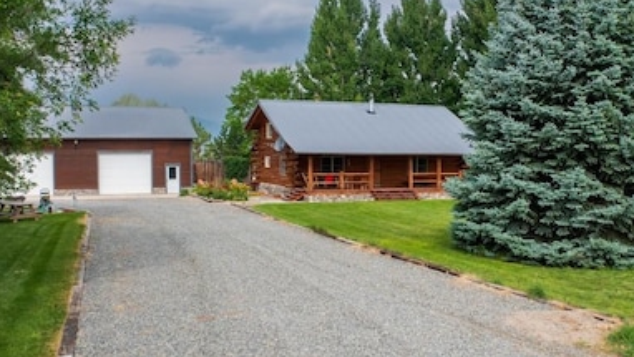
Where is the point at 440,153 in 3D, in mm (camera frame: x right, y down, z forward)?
(5632, -1129, 29770)

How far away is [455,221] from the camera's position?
13.6 metres

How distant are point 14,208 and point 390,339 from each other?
16.0 meters

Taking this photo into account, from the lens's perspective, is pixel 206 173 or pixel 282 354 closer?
pixel 282 354

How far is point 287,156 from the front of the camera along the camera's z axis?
29402 mm

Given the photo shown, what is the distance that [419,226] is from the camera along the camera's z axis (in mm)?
17439

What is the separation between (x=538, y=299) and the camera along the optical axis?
26.7 ft

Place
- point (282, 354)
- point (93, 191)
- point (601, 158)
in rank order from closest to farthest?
point (282, 354) → point (601, 158) → point (93, 191)

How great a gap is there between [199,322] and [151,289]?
213cm

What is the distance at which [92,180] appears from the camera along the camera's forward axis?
111 ft

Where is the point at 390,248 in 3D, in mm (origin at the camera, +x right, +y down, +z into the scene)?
(1451, 1364, 12828)

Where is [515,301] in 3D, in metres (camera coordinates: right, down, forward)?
(2.50, 1.55, 8.12)

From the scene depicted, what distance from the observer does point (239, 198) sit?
89.7ft

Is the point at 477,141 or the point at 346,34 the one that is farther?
the point at 346,34

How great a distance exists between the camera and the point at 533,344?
20.6ft

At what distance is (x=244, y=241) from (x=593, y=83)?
25.1 feet

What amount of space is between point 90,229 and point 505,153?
34.4 ft

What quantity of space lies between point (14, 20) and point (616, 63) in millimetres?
9342

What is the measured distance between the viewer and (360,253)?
1264 centimetres

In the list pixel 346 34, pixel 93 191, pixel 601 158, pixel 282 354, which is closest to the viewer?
pixel 282 354

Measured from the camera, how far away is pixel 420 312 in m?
7.65

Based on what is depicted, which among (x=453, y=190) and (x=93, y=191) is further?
(x=93, y=191)

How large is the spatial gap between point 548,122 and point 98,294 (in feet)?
24.5
